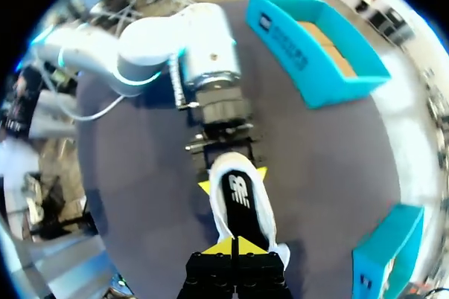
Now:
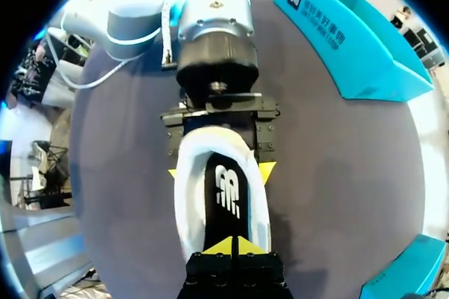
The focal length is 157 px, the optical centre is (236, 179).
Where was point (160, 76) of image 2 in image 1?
[165, 108]
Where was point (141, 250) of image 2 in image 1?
[175, 251]
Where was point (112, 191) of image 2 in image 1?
[140, 209]
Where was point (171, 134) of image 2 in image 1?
[195, 158]
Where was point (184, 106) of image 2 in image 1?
[201, 137]
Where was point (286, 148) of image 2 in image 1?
[273, 154]
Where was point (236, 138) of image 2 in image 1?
[248, 159]
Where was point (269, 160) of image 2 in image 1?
[262, 166]
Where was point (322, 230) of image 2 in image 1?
[309, 208]
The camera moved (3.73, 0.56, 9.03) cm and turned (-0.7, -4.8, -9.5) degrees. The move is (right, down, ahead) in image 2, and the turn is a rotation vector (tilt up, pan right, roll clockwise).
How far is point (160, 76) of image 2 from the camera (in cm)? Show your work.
Match in image 1: (165, 108)
Lens distortion: too large to triangulate
Depth ~ 21.8 cm
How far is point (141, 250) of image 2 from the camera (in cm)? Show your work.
Match in image 1: (175, 251)
Lens distortion: too large to triangulate
Depth ~ 22.3 cm
